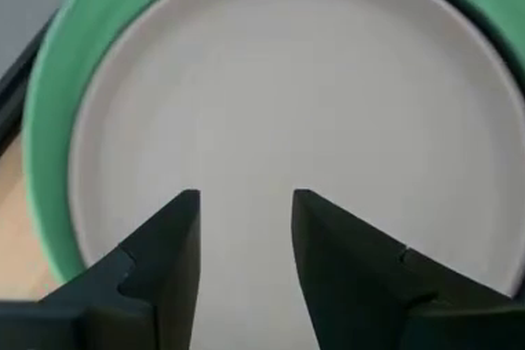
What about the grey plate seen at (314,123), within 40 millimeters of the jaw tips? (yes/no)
no
